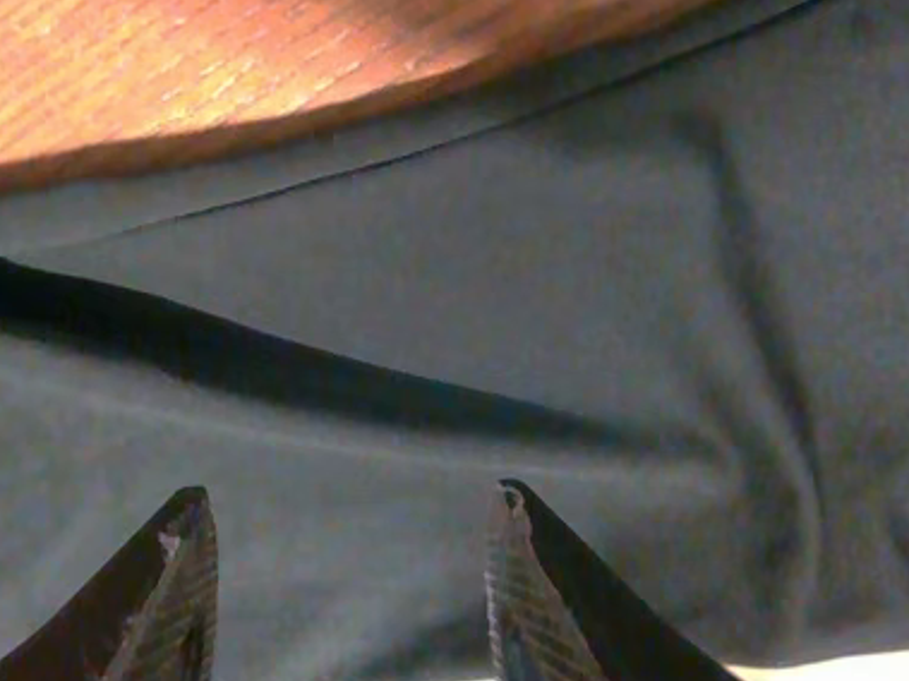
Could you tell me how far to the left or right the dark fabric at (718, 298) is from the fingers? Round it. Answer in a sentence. The lateral move that lines the hand up with the dark fabric at (718, 298) is 7 centimetres to the right.
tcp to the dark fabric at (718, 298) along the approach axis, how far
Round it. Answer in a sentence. The along-axis distance from the fingertips to the dark fabric at (718, 298) works out to 7 centimetres.
